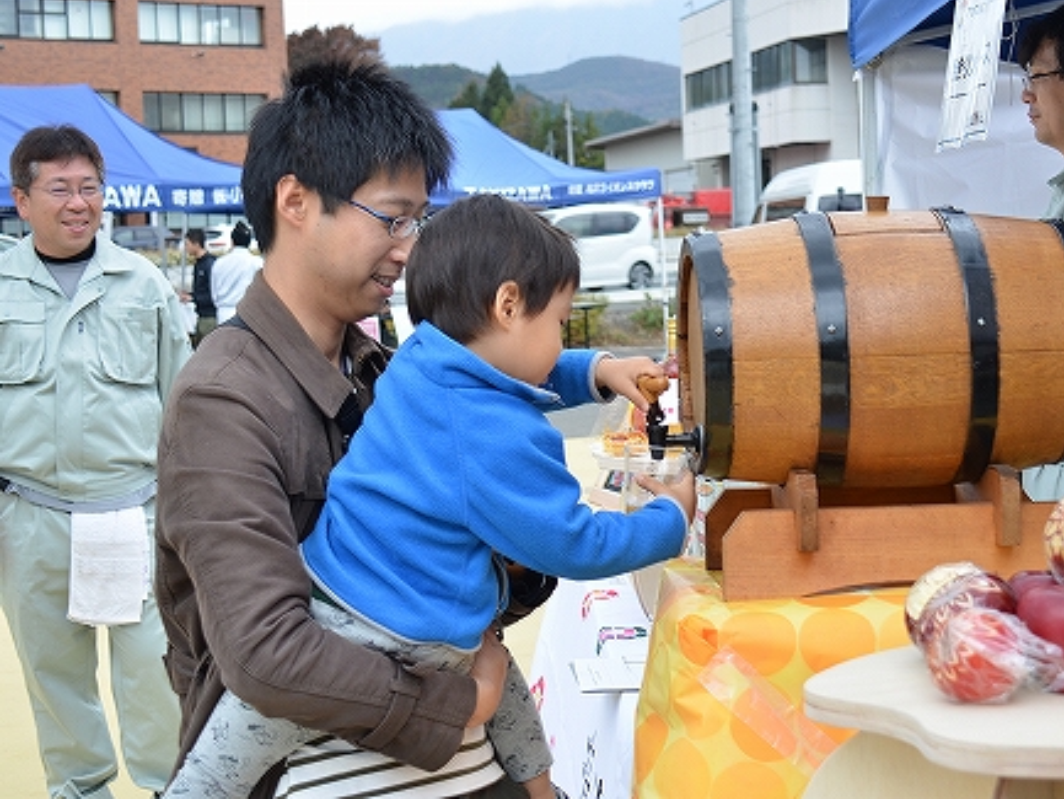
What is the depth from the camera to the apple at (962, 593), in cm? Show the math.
Edge pixels: (905, 622), (1008, 585)
Actual span parallel to the image plane ≈ 13.1 cm
Span in pixels = √((1008 − 905)² + (622 − 585)²) = 109 px
Focal length ≈ 1430 px
Depth = focal length × actual span ÷ span in pixels = 1430 × 13.1 ÷ 109 = 171.9 cm
